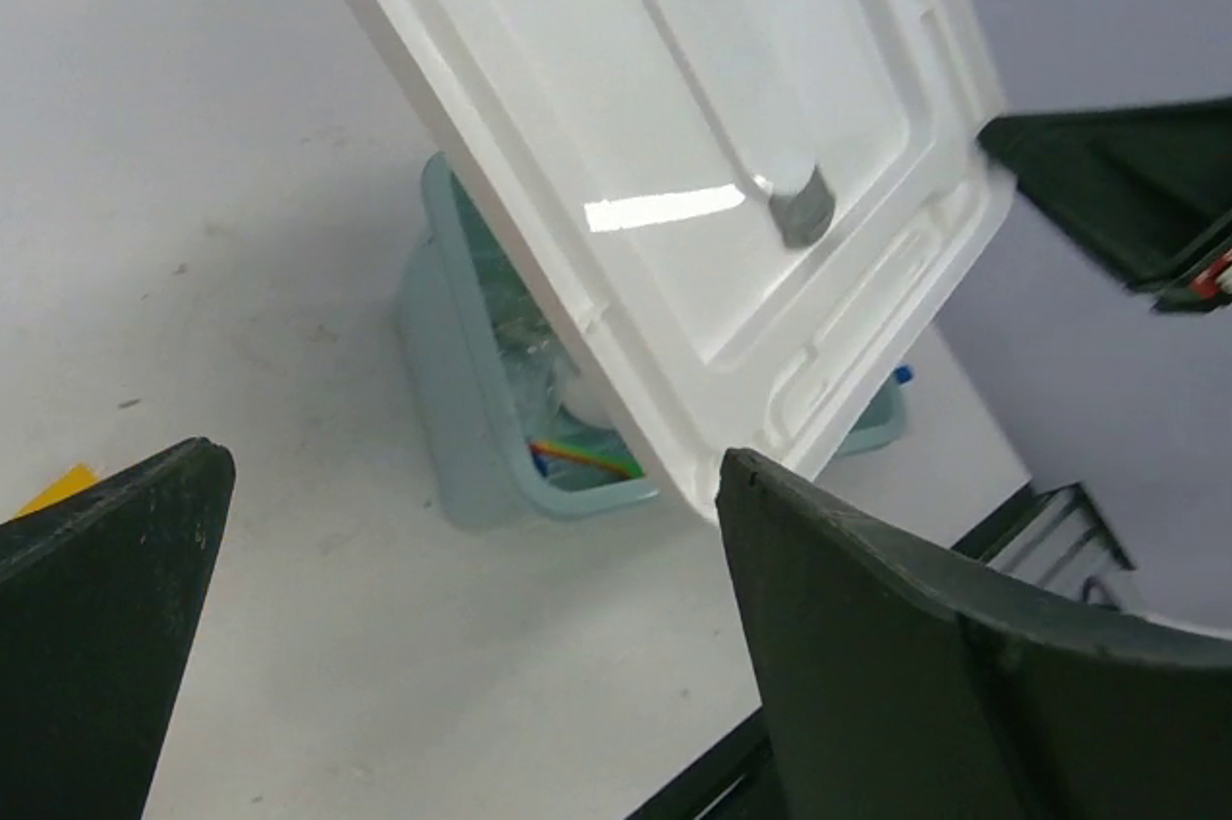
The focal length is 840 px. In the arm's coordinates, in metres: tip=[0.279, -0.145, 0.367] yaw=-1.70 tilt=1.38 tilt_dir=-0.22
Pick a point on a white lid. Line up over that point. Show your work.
White lid: pixel (664, 51)
Spot straight below the gripper: (193, 676)
Gap right in the image: about 0.057 m
Gap up in the image: about 0.133 m
Image right, in the arm's axes = (cos(yaw), sin(yaw)) = (cos(-1.70), sin(-1.70)) = (-0.129, -0.992)
Image up, in the arm's axes = (-sin(yaw), cos(yaw)) = (0.992, -0.129)
Move = gap right * image right + gap up * image up = 0.057 * (-0.129, -0.992) + 0.133 * (0.992, -0.129) = (0.125, -0.074) m
Goal = tip + move = (0.279, -0.145) + (0.125, -0.074) = (0.404, -0.219) m
Length of the move = sqrt(0.125^2 + (-0.074)^2) = 0.145 m
Lined up to begin with (within 0.02 m)? 0.145 >= 0.02, so no
